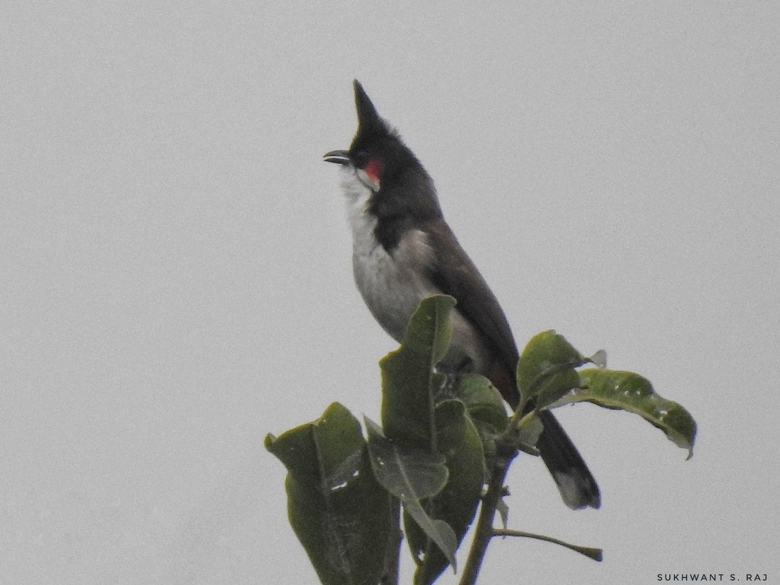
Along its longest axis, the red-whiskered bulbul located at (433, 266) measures 19.7 cm.
